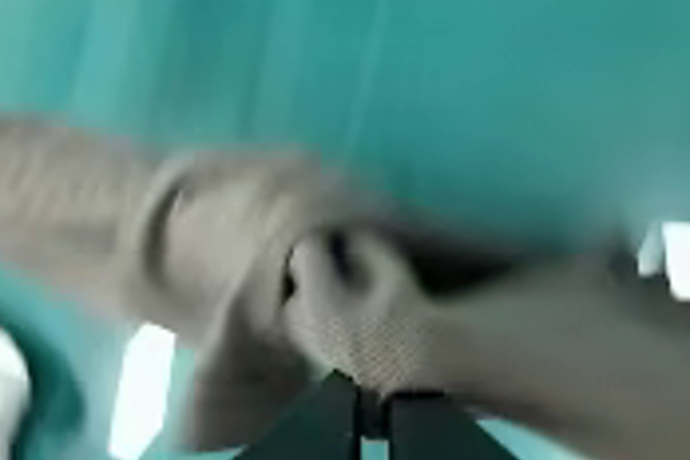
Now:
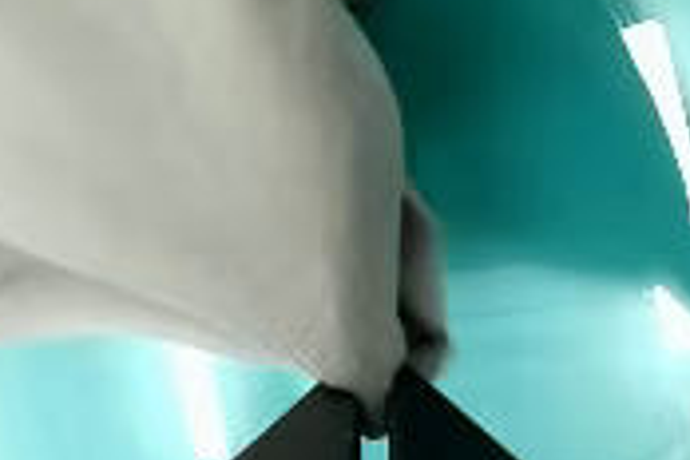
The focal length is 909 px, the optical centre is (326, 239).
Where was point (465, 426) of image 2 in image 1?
on the gripper
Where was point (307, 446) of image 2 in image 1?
on the gripper
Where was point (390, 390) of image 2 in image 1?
on the gripper
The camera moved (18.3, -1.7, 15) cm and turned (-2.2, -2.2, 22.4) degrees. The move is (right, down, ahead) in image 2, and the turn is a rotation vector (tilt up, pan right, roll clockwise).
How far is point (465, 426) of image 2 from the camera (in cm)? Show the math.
In image 1: it moves with the camera, so can't triangulate
Depth by eye ≈ 13.2 cm
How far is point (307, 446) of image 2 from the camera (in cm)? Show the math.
In image 1: it moves with the camera, so can't triangulate
Depth by eye ≈ 12.4 cm
